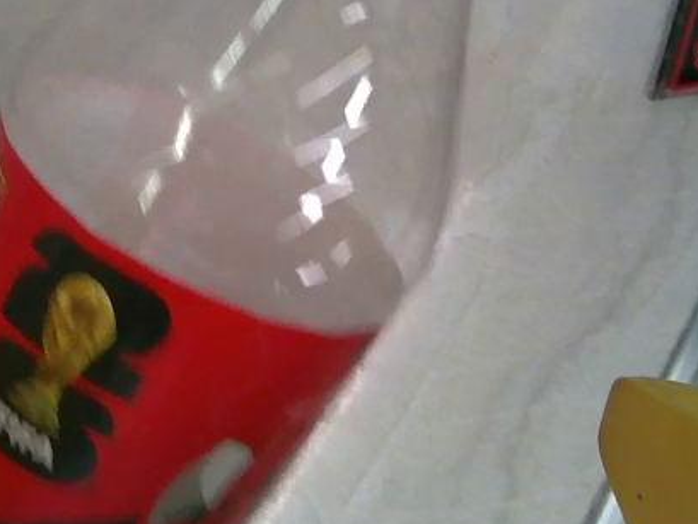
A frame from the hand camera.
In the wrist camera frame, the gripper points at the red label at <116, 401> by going up.
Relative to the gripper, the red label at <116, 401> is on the left.
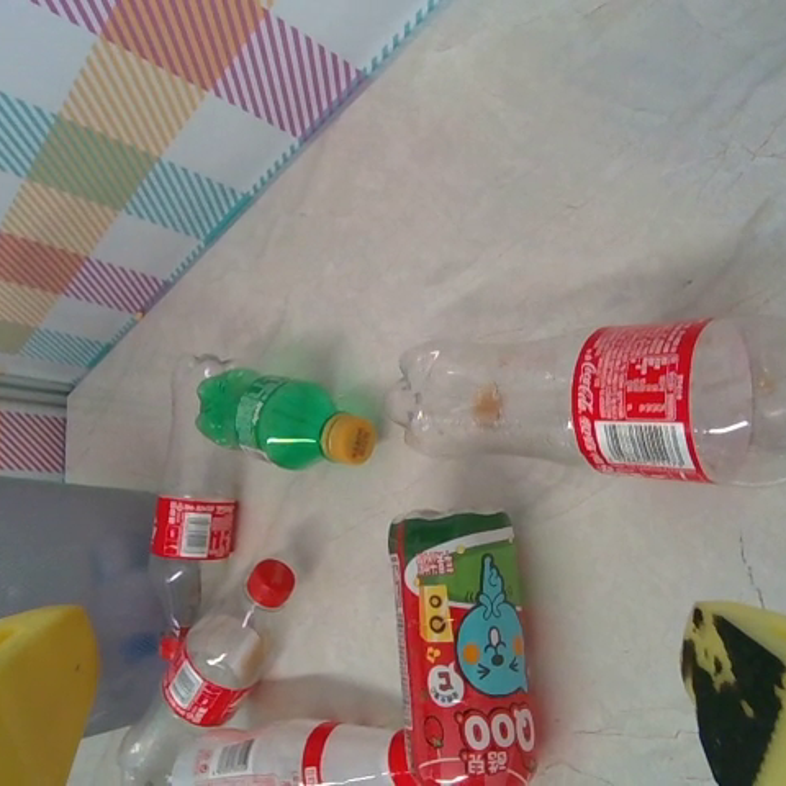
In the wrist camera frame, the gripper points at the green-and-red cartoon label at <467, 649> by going down.
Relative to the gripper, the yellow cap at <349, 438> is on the left.
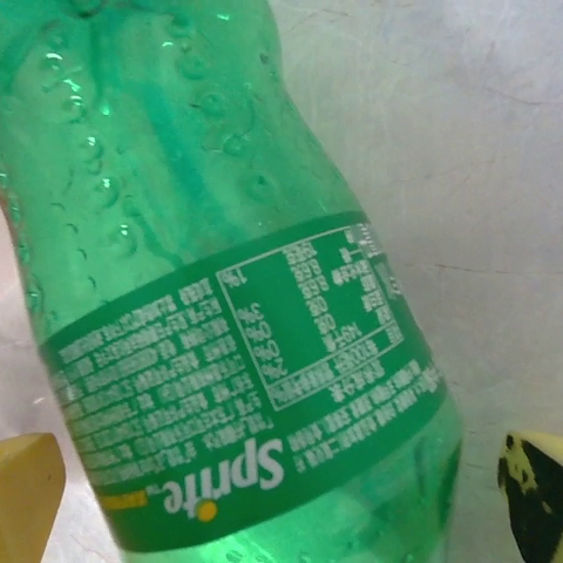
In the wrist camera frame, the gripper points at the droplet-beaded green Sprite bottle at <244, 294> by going up.
